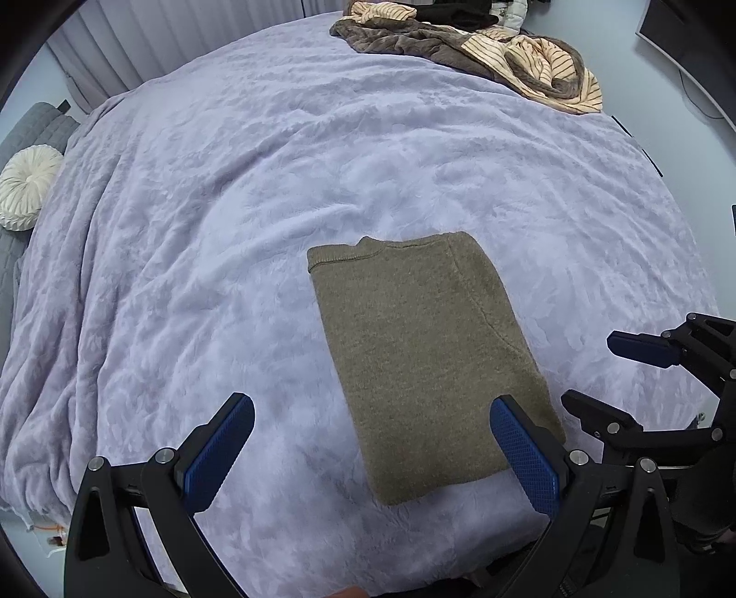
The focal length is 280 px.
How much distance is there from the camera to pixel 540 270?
11.80 inches

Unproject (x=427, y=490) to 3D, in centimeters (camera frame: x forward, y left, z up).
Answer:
(25.2, -6.0, -18.7)

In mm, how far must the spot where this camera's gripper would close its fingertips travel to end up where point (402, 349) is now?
169

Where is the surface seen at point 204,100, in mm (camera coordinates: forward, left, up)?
(464, 411, 528)

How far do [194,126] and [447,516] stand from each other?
0.81 metres

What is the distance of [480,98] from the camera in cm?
35.3

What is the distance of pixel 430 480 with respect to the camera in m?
0.26

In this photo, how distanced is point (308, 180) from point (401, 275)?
18.3 centimetres

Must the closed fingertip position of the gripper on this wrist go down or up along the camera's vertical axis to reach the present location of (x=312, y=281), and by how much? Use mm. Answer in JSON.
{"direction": "up", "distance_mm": 70}

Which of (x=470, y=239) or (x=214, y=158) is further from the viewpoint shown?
(x=214, y=158)

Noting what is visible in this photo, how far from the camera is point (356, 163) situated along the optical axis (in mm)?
350

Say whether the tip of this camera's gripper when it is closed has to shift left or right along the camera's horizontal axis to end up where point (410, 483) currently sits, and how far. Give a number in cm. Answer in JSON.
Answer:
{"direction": "right", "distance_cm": 4.2}

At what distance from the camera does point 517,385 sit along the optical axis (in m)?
0.27

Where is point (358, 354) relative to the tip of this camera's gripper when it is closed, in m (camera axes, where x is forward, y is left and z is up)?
(0.168, 0.012, -0.010)

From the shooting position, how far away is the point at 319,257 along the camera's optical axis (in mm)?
323

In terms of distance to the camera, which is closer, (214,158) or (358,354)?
(358,354)

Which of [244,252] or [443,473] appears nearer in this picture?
[443,473]

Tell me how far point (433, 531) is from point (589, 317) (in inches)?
12.57

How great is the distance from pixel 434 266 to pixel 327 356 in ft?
0.50

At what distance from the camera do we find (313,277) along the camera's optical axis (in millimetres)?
320

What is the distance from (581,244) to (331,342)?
354 mm

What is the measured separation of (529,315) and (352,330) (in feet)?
0.68

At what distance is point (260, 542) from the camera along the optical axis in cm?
24.0

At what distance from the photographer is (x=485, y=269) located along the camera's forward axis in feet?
0.99

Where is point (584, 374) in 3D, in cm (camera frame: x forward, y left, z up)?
(27.2, -26.8, -7.7)

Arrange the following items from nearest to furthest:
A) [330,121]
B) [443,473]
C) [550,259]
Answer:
[443,473]
[550,259]
[330,121]

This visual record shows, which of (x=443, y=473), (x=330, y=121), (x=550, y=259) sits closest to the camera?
(x=443, y=473)
